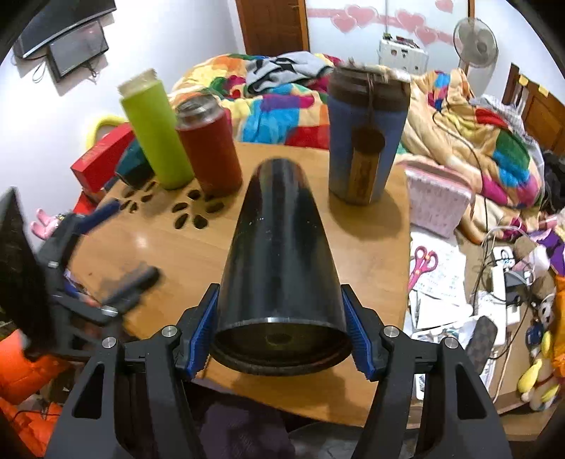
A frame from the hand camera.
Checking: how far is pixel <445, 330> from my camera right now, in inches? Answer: 10.9 inches
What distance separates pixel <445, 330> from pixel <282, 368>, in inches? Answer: 14.3 inches
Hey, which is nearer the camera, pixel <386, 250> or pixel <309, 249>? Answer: pixel <309, 249>
